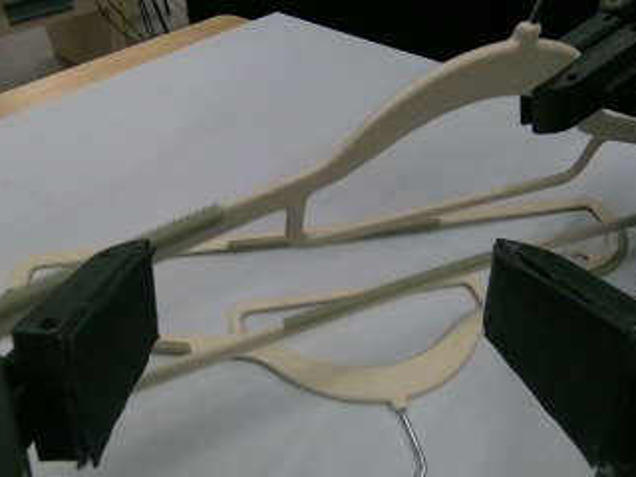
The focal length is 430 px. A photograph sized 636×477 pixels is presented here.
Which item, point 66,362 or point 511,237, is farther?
point 511,237

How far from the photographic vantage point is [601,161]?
394 mm

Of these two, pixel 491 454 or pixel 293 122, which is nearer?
pixel 491 454

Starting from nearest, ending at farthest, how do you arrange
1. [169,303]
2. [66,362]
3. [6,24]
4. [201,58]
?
[66,362] < [169,303] < [201,58] < [6,24]

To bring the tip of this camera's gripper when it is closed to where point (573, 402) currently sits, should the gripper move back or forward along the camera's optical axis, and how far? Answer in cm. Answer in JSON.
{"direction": "back", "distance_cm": 3.8}

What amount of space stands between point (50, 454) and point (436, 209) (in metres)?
0.30

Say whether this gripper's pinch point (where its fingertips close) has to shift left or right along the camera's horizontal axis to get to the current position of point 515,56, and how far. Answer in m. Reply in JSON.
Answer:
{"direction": "right", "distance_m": 0.066}

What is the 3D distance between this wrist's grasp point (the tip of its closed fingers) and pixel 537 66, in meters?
0.11

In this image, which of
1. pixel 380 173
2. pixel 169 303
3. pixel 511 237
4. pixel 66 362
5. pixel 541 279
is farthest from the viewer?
pixel 380 173

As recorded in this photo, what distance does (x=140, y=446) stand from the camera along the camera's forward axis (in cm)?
19.2

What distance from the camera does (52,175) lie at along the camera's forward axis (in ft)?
1.05

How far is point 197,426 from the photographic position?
0.659 feet

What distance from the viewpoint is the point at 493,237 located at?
314 millimetres

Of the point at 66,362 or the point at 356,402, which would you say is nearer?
the point at 66,362

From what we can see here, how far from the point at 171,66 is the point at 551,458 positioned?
1.559 ft

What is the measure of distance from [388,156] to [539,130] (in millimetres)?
208

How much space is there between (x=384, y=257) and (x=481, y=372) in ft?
0.30

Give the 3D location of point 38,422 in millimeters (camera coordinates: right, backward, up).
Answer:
(-42, -61, -28)

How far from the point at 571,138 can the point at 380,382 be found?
0.33 m

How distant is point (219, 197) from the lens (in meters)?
0.32

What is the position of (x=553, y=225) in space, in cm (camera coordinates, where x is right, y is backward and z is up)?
(17.0, -32.9, 0.9)

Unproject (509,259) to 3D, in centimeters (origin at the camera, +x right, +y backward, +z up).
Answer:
(3.8, -8.9, -0.4)

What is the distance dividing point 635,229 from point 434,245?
0.15m

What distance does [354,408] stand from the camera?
216 millimetres

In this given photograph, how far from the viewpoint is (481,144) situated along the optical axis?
0.40m

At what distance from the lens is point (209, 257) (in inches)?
10.88

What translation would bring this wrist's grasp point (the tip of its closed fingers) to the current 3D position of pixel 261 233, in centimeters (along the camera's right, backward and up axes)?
(-3.8, -17.8, 1.1)
